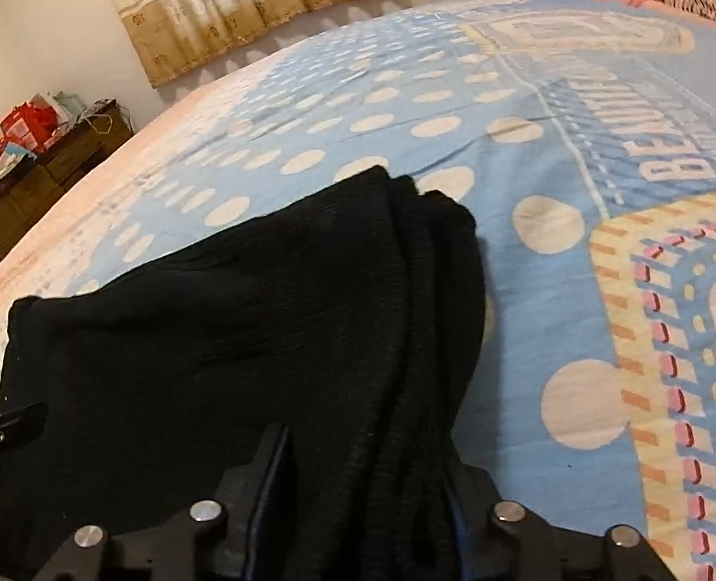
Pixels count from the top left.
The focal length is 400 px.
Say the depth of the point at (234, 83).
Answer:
0.875 m.
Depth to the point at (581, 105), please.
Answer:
I'd say 0.205 m.
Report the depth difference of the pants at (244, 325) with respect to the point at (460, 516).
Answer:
The pants at (244, 325) sits 0.068 m further back.
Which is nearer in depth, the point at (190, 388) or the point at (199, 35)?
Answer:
Going with the point at (190, 388).
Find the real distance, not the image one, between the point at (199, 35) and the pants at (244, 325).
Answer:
Straight line: 2.402 m.
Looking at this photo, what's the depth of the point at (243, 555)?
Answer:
It's about 0.060 m away.
